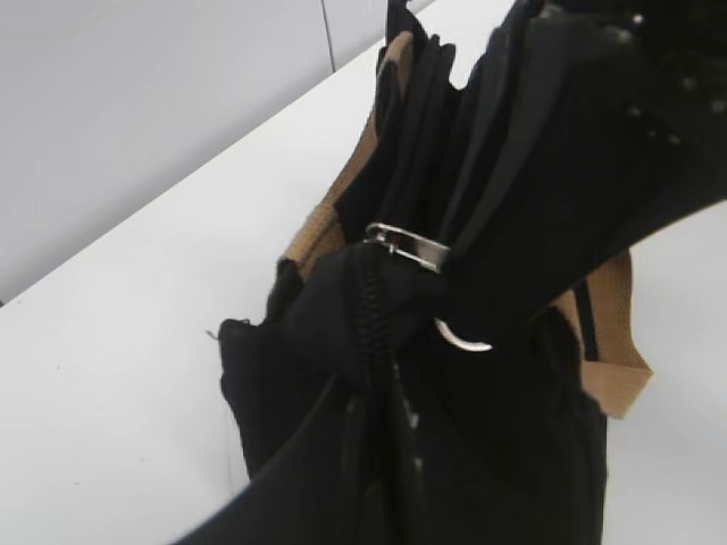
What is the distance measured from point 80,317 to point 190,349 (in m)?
0.078

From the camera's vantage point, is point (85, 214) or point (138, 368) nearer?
point (138, 368)

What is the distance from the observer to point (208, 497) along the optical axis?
277mm

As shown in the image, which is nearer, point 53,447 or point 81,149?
point 53,447

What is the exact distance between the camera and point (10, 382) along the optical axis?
0.322 meters

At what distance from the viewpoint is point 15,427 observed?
0.304m

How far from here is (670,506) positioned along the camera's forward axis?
10.13 inches

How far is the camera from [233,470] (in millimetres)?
285

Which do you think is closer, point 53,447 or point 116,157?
point 53,447

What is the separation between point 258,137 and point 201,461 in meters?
0.270

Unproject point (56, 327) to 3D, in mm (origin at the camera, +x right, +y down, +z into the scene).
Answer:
(-191, 43, 345)

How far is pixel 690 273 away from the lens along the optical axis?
34.0 cm

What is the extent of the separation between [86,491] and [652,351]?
30.5cm

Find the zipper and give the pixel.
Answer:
(368, 318)

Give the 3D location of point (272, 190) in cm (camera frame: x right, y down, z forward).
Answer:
(-7.2, -5.1, 42.4)

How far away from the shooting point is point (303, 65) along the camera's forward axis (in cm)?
53.9

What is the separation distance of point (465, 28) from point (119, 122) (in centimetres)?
32.1

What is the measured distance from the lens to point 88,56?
392 millimetres
